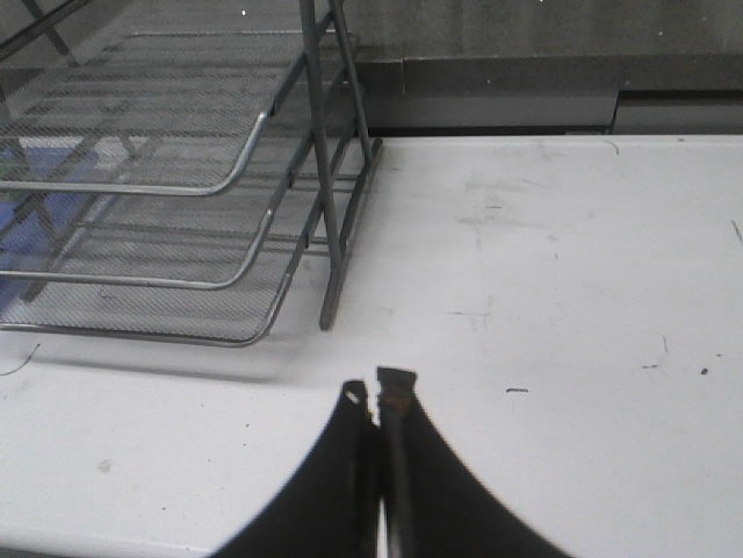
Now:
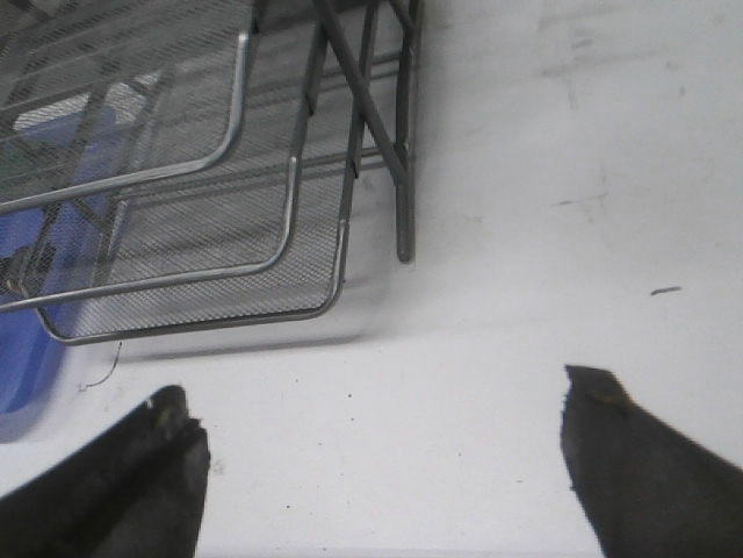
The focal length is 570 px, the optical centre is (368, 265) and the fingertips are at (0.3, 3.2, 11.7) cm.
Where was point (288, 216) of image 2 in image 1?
[252, 251]
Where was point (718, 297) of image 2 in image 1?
[552, 402]
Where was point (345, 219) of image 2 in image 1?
[290, 274]
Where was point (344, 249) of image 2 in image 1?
[282, 297]
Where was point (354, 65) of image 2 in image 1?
[327, 165]
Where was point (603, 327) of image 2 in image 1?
[466, 408]
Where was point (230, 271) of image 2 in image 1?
[184, 284]
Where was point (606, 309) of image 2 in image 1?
[471, 396]
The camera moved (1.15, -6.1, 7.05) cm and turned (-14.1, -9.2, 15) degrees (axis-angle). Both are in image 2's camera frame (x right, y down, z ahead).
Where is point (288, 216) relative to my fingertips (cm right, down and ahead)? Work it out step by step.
In image 1: (252, 251)
Lens distortion: small
With the camera's turn undone = (252, 251) rotated by (14.1, 9.2, -15) degrees = (324, 129)
Shift in y = 129 - 216 = -87 px
Pixels from centre = 129 - 265 = -136 px
Depth = (focal length × move down - pixels from centre × move ahead) / shift = (570 × (-6.1) - (-136) × 7.05) / (-87) = (-3477 - (-958.8)) / (-87) = -2518.2 / (-87) = 28.9 cm
Right of the camera = (x - centre x) × depth / focal length = (288 - 368) × 28.9 / 570 = -4.1 cm
Down from the camera = (y - centre y) × depth / focal length = (216 - 265) × 28.9 / 570 = -2.5 cm
From the fingertips = (right, down, depth) - fingertips = (-4.1, -2.5, 28.9) - (0.3, 3.2, 11.7) = (-4.4, -5.7, 17.2) cm
If I closed now, would that point be between the fingertips? no
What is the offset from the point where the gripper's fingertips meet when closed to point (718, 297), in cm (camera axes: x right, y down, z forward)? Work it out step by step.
In image 1: (552, 402)
Lens distortion: small
With the camera's turn undone = (552, 402) rotated by (14.1, 9.2, -15) degrees = (667, 198)
Shift in y = 198 - 297 = -99 px
Pixels from centre = 198 - 265 = -67 px
Depth = (focal length × move down - pixels from centre × move ahead) / shift = (570 × (-6.1) - (-67) × 7.05) / (-99) = (-3477 - (-472.35)) / (-99) = -3004.65 / (-99) = 30.4 cm
Right of the camera ≈ 18.4 cm
Down from the camera ≈ 1.6 cm
From the fingertips = (right, down, depth) - fingertips = (18.4, 1.6, 30.4) - (0.3, 3.2, 11.7) = (18.1, -1.6, 18.7) cm
If I closed now, would that point be between the fingertips? no
